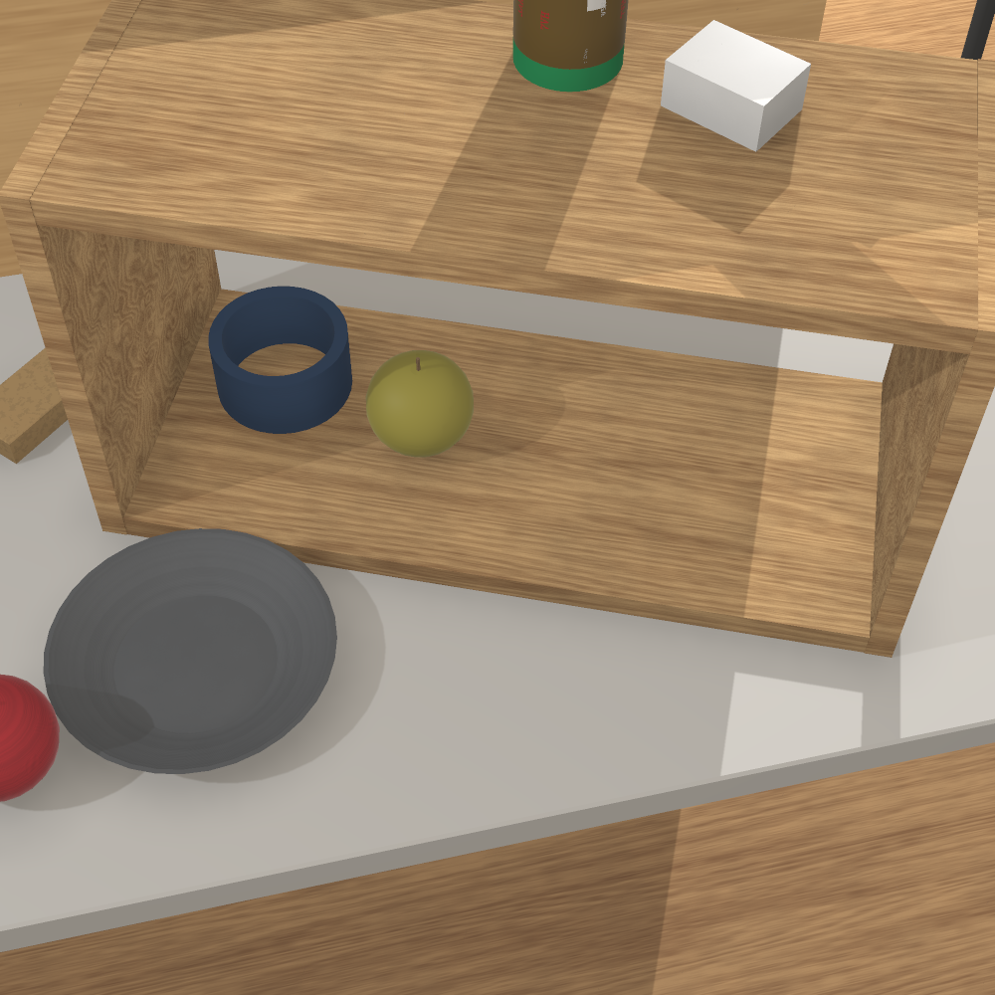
<question>Depth of the plate at (190, 651) from the viewer (centimeters)?</question>
<answer>97 centimeters</answer>
<question>Depth of the box at (29, 408) from the viewer (centimeters)?</question>
<answer>107 centimeters</answer>
<question>Depth of the block at (734, 85) from the viewer (centimeters)?</question>
<answer>83 centimeters</answer>
<question>Depth of the surface at (496, 455) from the viewer (centimeters)?</question>
<answer>106 centimeters</answer>
<question>Depth of the surface at (573, 452) from the viewer (centimeters)?</question>
<answer>106 centimeters</answer>
<question>Depth of the surface at (549, 546) from the viewer (centimeters)?</question>
<answer>101 centimeters</answer>
